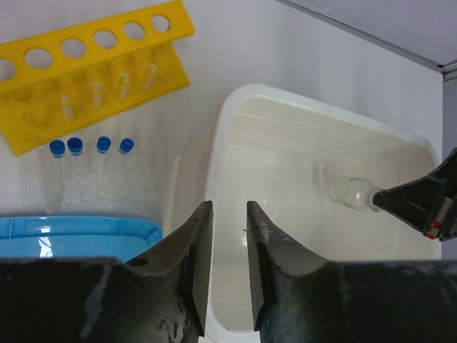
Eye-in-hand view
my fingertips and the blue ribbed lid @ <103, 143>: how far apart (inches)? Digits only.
7.5
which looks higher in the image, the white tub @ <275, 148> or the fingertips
the white tub @ <275, 148>
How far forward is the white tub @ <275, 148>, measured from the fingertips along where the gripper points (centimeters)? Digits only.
23.5
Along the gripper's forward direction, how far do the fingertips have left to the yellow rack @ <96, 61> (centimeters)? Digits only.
18.0
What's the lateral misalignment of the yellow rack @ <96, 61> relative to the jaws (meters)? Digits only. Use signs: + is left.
0.132
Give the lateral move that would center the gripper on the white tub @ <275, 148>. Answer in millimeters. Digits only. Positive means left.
-73
